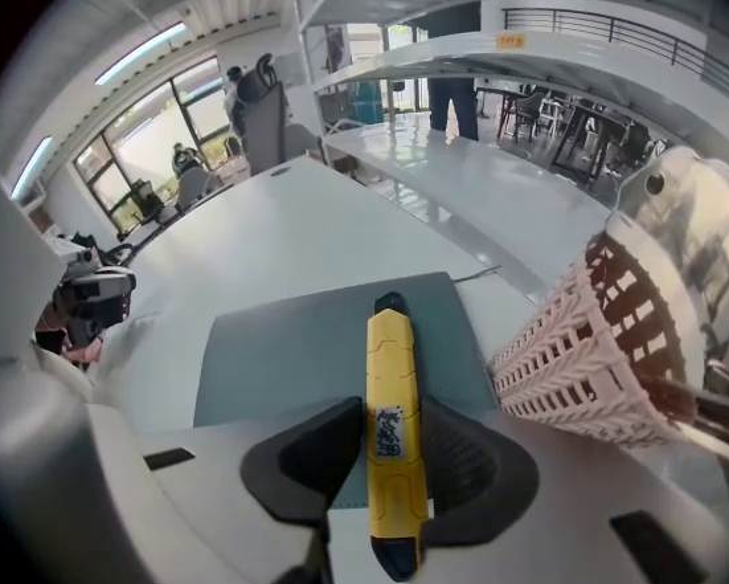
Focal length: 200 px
How far off is point x=383, y=469 from whoever took this picture (millimeters)? A rough figure will do.
~82 mm
Would point x=445, y=450 be farther from the viewpoint than point x=361, y=311?
no
How much farther into the scene does point x=367, y=139 lie than point x=348, y=240 (millimeters)? A rough figure will do.
~805 mm
Camera-to-point x=420, y=260 range (millimeters)? A rough figure will do.
~193 mm
Quick one: depth of point x=471, y=133 (millimeters)? A rough figure will do.
~1149 mm
From point x=348, y=240, how far is point x=445, y=450 (millimeters)? A rough figure will do.
~220 mm
Say how far point x=420, y=260 is from point x=383, y=469. Give it in millimeters. A rough figure will do.
~173 mm
Now find how far point x=471, y=133 is from point x=367, y=139. Give it in millimeters. A rough figure will do.
~833 mm
